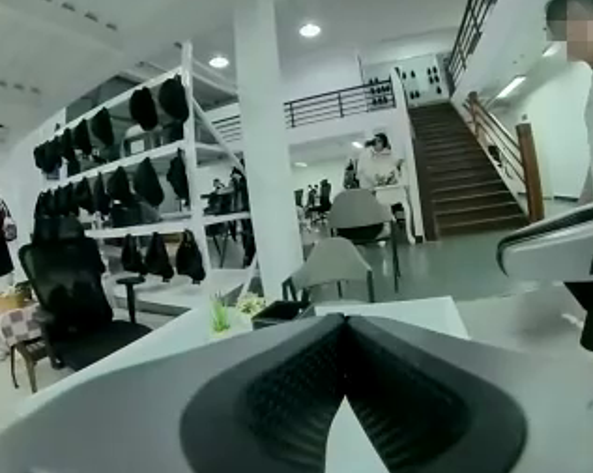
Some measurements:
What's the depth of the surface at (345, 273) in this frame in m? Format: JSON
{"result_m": 1.64}
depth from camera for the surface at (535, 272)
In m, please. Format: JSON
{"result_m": 0.15}
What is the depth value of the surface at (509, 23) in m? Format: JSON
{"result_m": 2.04}
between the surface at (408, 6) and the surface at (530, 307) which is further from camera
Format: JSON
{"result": "surface at (408, 6)"}
